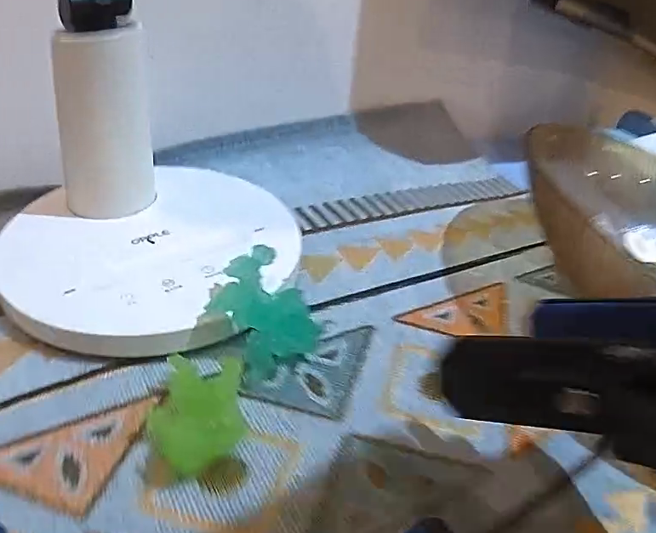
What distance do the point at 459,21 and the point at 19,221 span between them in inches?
15.41

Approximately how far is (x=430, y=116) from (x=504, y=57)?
121 millimetres

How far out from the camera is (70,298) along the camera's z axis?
20.1 centimetres

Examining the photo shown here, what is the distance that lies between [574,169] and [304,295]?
202mm

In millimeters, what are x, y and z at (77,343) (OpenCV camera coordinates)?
(-99, 29, 190)

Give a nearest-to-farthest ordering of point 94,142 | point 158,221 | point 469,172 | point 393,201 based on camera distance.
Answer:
point 94,142
point 158,221
point 393,201
point 469,172

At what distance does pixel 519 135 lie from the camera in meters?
0.555

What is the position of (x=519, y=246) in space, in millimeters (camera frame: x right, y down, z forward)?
(130, -18, 338)

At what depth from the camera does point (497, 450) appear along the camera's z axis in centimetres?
19.2

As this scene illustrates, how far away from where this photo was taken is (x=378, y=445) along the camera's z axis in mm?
185

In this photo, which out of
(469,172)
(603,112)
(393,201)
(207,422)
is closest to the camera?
(207,422)

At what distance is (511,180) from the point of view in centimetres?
43.5

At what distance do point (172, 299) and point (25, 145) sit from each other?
0.166 metres

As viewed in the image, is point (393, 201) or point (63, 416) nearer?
point (63, 416)

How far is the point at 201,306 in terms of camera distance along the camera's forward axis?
0.682 ft

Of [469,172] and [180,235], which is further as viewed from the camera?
[469,172]

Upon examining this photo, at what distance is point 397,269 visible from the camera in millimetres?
285

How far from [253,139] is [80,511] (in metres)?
0.291

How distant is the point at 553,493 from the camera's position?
0.587ft

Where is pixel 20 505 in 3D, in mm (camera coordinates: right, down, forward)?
(-99, 76, 136)

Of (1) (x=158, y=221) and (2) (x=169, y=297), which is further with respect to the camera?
(1) (x=158, y=221)

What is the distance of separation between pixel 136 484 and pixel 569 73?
619 millimetres

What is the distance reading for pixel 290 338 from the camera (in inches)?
8.05
